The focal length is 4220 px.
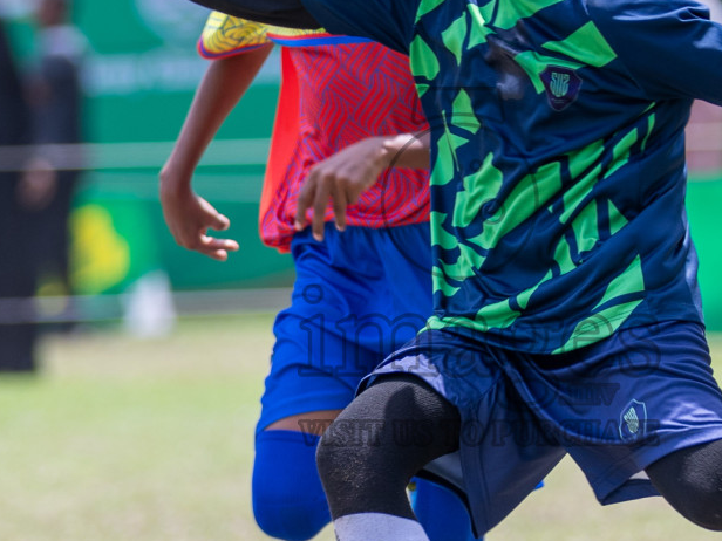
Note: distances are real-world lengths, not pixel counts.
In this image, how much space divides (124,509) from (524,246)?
898cm

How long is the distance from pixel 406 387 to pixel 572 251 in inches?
14.5

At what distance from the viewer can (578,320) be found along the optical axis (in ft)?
23.5

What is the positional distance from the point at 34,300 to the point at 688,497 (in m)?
18.2

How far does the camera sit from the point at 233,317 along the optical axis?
3156 cm

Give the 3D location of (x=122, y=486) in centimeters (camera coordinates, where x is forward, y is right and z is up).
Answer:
(1721, -97, -88)

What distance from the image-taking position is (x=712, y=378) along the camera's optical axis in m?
7.36

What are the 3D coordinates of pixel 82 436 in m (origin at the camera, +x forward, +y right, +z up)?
(20.12, -1.32, -0.79)

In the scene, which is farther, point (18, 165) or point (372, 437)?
point (18, 165)

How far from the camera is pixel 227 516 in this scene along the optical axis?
15.6 m

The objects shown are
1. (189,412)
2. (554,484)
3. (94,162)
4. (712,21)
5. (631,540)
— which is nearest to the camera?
(712,21)

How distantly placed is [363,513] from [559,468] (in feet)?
38.2

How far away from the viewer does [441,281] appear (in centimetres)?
748

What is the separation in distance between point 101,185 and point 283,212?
21.8m

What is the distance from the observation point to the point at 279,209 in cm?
883

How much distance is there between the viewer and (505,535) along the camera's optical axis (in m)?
14.6

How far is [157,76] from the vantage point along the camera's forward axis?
32869 mm

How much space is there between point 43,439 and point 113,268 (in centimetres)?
1006

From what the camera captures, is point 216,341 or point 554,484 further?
point 216,341

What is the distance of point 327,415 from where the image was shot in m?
8.21

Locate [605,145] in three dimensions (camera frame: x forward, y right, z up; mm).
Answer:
(7221, 419, 214)

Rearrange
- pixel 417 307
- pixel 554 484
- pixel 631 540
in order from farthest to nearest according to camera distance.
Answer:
pixel 554 484 → pixel 631 540 → pixel 417 307

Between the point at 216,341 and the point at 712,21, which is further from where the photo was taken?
the point at 216,341
